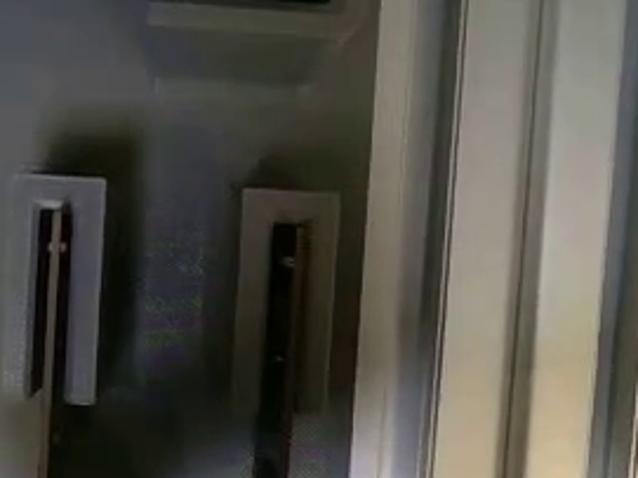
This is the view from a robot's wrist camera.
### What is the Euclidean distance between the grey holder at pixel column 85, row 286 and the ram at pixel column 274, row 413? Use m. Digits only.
0.041

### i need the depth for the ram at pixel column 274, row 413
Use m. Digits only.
0.162

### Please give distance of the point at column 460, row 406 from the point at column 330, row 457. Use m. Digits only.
0.027

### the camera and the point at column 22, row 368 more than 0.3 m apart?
No.

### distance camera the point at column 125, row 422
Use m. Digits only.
0.161

